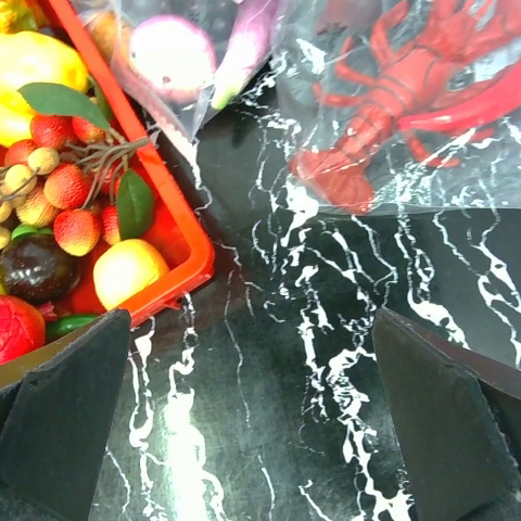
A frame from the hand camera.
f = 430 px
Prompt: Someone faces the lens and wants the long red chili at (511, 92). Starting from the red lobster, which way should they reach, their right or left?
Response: left

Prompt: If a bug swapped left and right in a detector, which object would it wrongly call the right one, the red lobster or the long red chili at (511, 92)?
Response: the red lobster

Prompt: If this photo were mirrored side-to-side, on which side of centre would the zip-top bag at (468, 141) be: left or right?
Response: left

